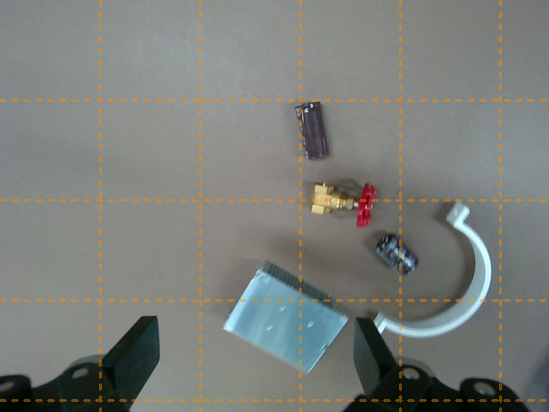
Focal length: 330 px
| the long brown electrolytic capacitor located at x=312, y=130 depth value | 37.7 centimeters |
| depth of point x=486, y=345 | 44.8 centimeters |
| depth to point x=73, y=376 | 10.2 centimeters |
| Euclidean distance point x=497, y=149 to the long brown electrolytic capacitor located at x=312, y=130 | 21.8 centimeters |
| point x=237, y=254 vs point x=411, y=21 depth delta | 8.4 centimeters |
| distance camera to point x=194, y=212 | 43.4 centimeters |
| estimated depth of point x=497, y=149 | 38.5 centimeters |
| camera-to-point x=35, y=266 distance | 47.3 centimeters |
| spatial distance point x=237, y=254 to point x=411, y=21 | 34.2 centimeters |
